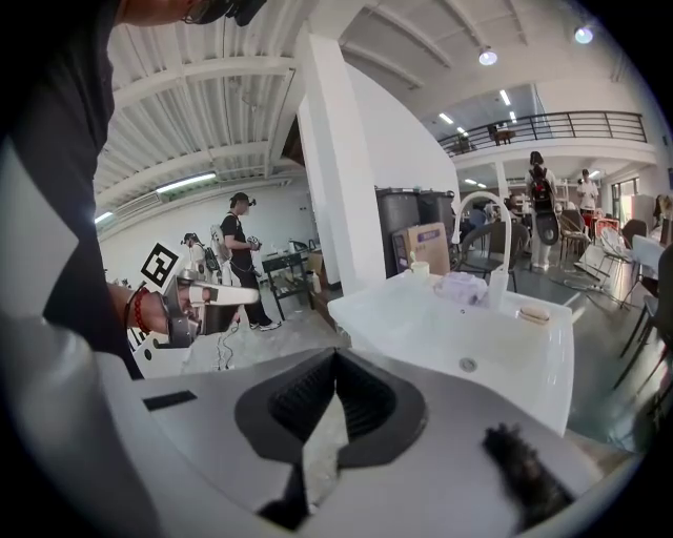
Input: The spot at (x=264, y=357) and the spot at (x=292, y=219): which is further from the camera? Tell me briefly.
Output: The spot at (x=292, y=219) is the more distant one.
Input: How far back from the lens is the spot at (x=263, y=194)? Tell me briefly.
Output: Looks like 369 cm.
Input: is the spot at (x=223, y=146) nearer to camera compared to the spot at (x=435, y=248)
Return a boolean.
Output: false
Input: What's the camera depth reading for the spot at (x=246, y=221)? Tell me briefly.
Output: About 360 cm from the camera.
